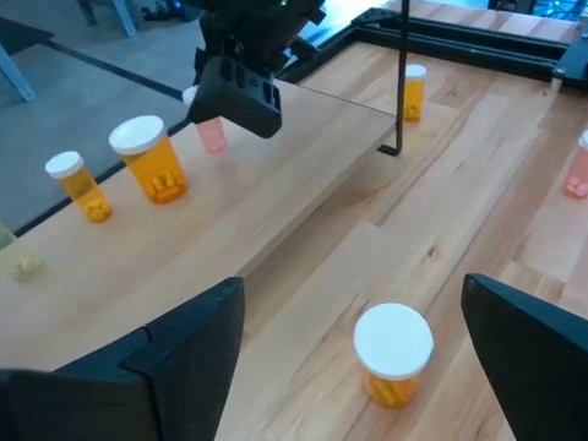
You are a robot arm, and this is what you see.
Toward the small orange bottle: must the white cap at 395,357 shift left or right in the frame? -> left
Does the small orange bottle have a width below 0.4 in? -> no
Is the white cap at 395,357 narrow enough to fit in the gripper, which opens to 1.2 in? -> no
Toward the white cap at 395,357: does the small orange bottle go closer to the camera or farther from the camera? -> closer
